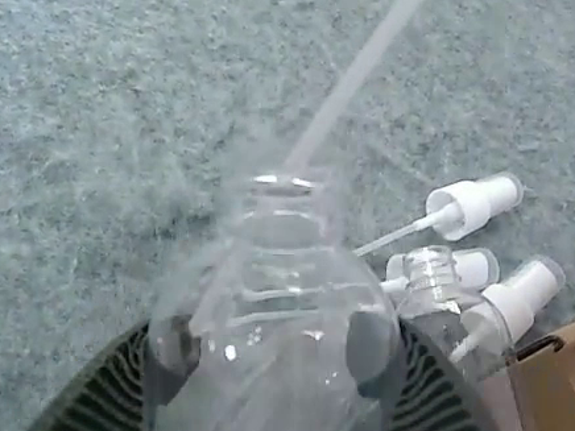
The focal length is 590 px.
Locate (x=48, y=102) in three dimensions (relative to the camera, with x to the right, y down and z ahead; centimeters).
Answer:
(-9.7, -4.6, 24.4)

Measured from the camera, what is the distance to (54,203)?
0.737ft

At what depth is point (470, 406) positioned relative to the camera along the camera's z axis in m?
0.091

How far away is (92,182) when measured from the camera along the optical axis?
23.2cm

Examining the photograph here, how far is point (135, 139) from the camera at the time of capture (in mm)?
245

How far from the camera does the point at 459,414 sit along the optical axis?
9.0cm

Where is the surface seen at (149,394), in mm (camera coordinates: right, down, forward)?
(-23, 29, 99)

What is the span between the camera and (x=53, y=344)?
202 millimetres

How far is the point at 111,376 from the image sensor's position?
0.322 ft

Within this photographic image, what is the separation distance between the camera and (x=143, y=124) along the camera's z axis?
249 millimetres

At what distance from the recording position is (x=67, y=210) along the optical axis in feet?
0.737

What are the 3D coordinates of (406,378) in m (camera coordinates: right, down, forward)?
(0.021, 0.029, 0.104)
